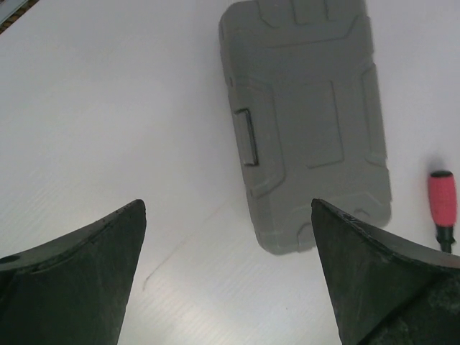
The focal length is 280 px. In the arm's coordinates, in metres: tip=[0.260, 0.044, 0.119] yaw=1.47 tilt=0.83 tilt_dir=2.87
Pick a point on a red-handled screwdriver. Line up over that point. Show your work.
Red-handled screwdriver: at (441, 182)
Where the gripper would land: (207, 187)
Error right in the image ≈ 0.230 m
Error up in the image ≈ 0.000 m
Image right, in the arm's axes = (cos(yaw), sin(yaw)) = (cos(1.47), sin(1.47)) = (0.101, 0.995)
Image up, in the arm's axes = (-sin(yaw), cos(yaw)) = (-0.995, 0.101)
Move = error right * image right + error up * image up = 0.230 * (0.101, 0.995) + 0.000 * (-0.995, 0.101) = (0.023, 0.229) m
Target = tip + move = (0.260, 0.044) + (0.023, 0.229) = (0.283, 0.273) m
Length of the move = sqrt(0.023^2 + 0.229^2) = 0.230 m
Lined up already (within 0.02 m)? 0.230 >= 0.02, so no
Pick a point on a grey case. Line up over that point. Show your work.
Grey case: at (299, 67)
Where the gripper would land: (207, 187)
Error right in the image ≈ 0.065 m
Error up in the image ≈ 0.094 m
Image right, in the arm's axes = (cos(yaw), sin(yaw)) = (cos(1.47), sin(1.47)) = (0.101, 0.995)
Image up, in the arm's axes = (-sin(yaw), cos(yaw)) = (-0.995, 0.101)
Move = error right * image right + error up * image up = 0.065 * (0.101, 0.995) + 0.094 * (-0.995, 0.101) = (-0.087, 0.074) m
Target = tip + move = (0.260, 0.044) + (-0.087, 0.074) = (0.173, 0.118) m
Length of the move = sqrt((-0.087)^2 + 0.074^2) = 0.114 m
Lined up already (within 0.02 m)? 0.114 >= 0.02, so no
